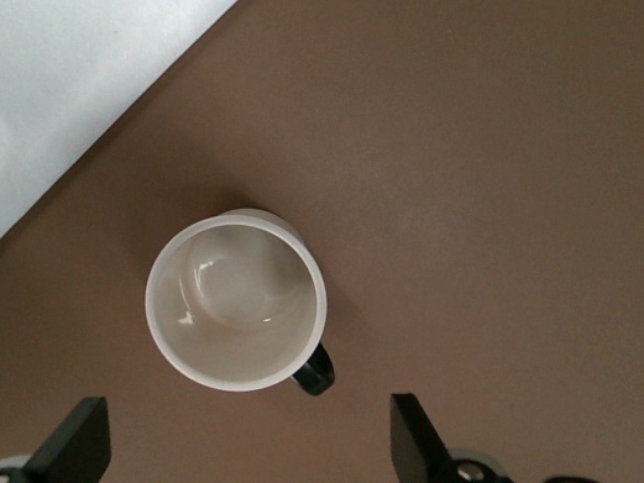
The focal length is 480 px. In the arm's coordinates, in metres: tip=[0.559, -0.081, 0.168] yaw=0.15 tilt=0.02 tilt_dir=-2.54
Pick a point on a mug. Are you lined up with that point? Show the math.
Mug: at (235, 299)
Where the gripper would land: (269, 282)
Gap right in the picture ≈ -0.024 m
Gap up in the picture ≈ -0.012 m
Picture right, in the arm's axes = (cos(yaw), sin(yaw)) = (cos(0.15), sin(0.15)) = (0.989, 0.149)
Picture up, in the arm's axes = (-sin(yaw), cos(yaw)) = (-0.149, 0.989)
Move = gap right × picture right + gap up × picture up = -0.024 × (0.989, 0.149) + (-0.012) × (-0.149, 0.989) = (-0.022, -0.015) m
Target = tip + move = (0.559, -0.081) + (-0.022, -0.015) = (0.537, -0.096) m
Distance to move = √((-0.022)² + (-0.015)²) = 0.027 m
Lined up (within 0.02 m)? 0.027 ≥ 0.02, so no
